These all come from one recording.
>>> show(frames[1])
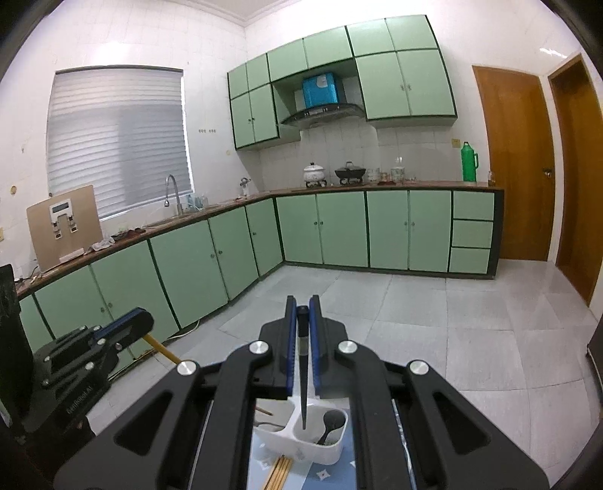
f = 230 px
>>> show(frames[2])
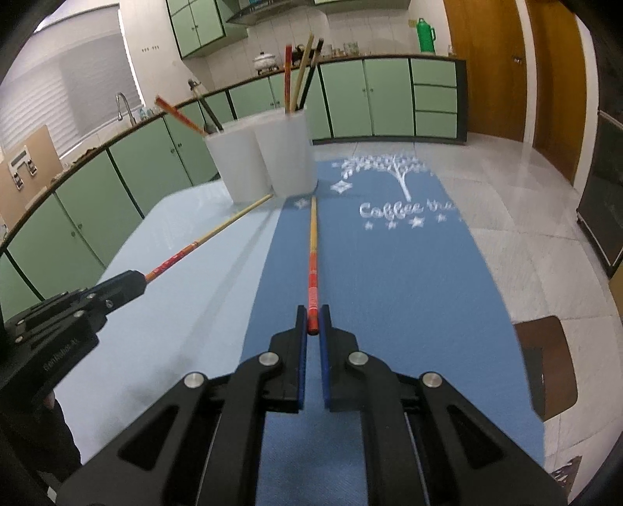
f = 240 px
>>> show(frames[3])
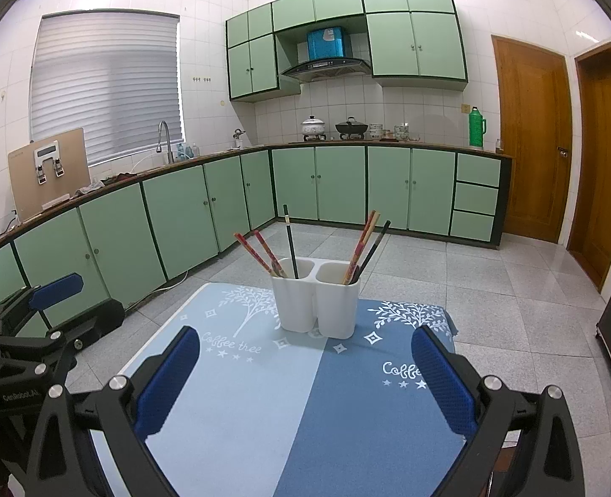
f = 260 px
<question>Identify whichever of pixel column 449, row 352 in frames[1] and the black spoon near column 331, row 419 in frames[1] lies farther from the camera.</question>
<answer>Pixel column 449, row 352 in frames[1].</answer>
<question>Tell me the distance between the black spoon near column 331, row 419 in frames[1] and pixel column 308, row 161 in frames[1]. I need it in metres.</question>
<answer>2.61 meters.</answer>
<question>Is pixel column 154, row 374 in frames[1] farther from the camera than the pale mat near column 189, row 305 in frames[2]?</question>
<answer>Yes.</answer>
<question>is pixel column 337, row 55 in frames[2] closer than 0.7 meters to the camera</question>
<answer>No.</answer>
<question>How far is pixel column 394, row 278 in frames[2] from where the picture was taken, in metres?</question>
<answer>0.20 meters.</answer>
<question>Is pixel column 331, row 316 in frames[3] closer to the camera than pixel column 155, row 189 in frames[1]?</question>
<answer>Yes.</answer>
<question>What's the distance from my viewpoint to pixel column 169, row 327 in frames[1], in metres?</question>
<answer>1.35 meters.</answer>
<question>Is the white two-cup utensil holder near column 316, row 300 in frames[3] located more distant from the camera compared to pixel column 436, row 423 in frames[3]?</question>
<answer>Yes.</answer>
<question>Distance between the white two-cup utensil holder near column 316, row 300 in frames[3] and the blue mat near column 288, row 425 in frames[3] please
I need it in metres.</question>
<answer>0.21 meters.</answer>
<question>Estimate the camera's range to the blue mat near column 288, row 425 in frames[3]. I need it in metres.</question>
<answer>0.29 meters.</answer>
